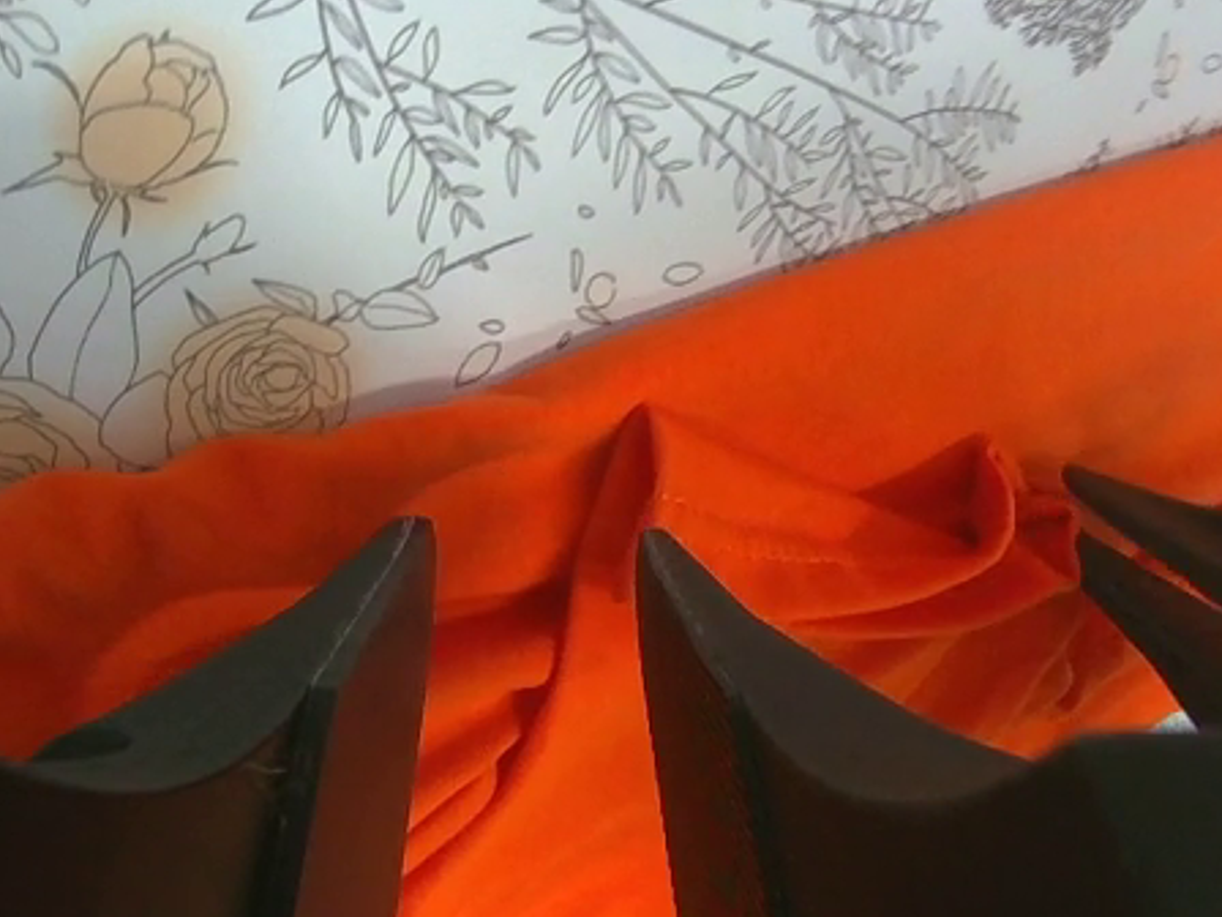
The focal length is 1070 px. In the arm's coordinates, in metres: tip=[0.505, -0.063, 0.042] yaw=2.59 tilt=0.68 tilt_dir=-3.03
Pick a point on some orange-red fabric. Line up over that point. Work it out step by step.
Orange-red fabric: pixel (1196, 323)
Going straight down, the gripper lands at: (475, 499)
Offset right in the picture: about 0.203 m
Offset up in the picture: about -0.016 m (measured in the arm's xy plane; from this camera angle, the point appears above the landing spot)
Picture right, in the arm's axes = (cos(yaw), sin(yaw)) = (cos(2.59), sin(2.59)) = (-0.852, 0.524)
Picture up, in the arm's axes = (-sin(yaw), cos(yaw)) = (-0.524, -0.852)
Move = offset right * picture right + offset up * picture up = 0.203 * (-0.852, 0.524) + (-0.016) * (-0.524, -0.852) = (-0.165, 0.120) m
Goal = tip + move = (0.505, -0.063) + (-0.165, 0.120) = (0.340, 0.057) m
Length of the move = sqrt((-0.165)^2 + 0.120^2) = 0.204 m
Lined up before moving (within 0.02 m)? 0.204 >= 0.02, so no
